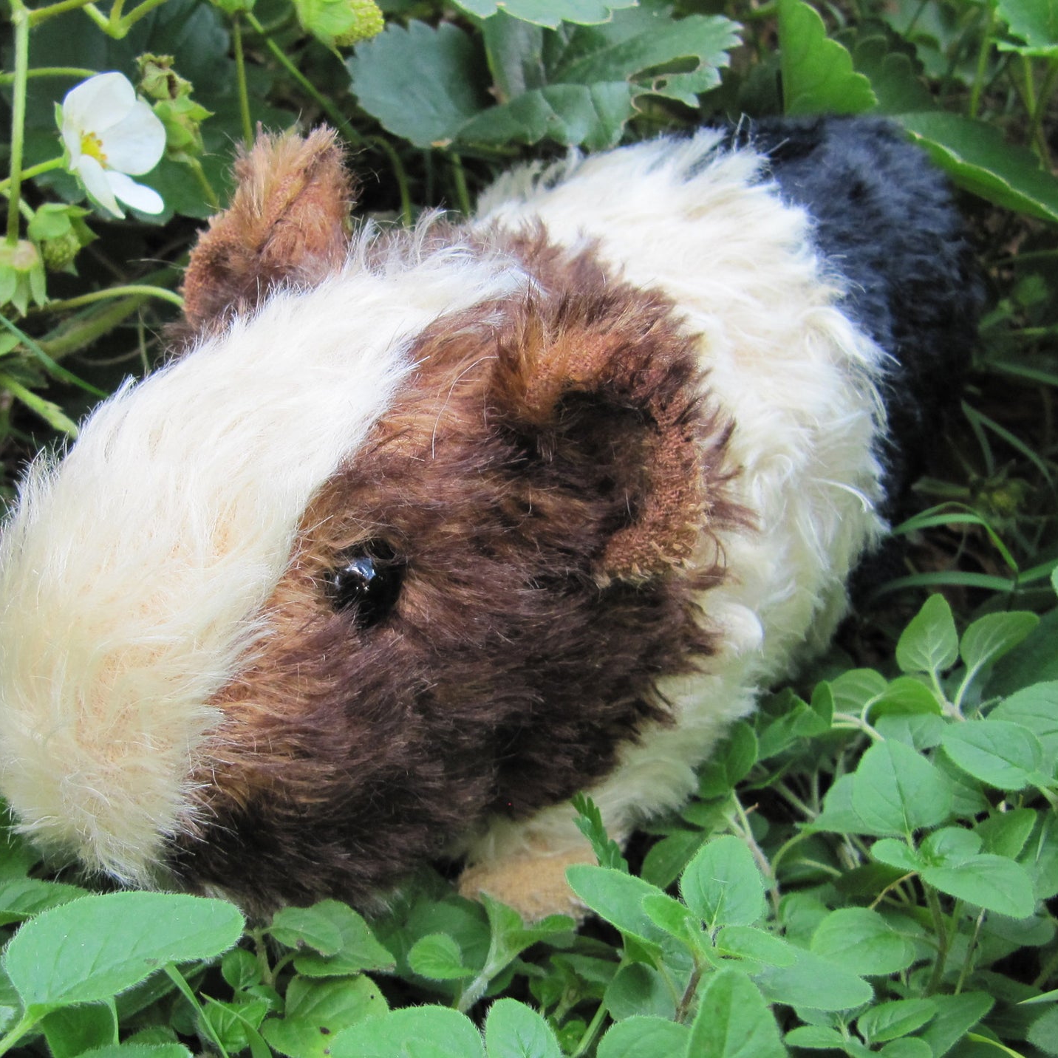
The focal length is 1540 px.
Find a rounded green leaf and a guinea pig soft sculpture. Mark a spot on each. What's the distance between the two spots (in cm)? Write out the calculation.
Rounded green leaf: at (115, 943), depth ≈ 18.0 cm
Guinea pig soft sculpture: at (465, 510), depth ≈ 21.1 cm
Offset across the image ≈ 6.6 cm
Depth offset = 21.1 − 18.0 = 3.1 cm
Total distance = √(offset across the image² + depth offset²) = √(6.6² + 3.1²) = 7.3 cm
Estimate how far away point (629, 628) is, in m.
0.22
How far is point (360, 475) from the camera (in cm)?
20.9
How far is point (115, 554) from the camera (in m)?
0.20
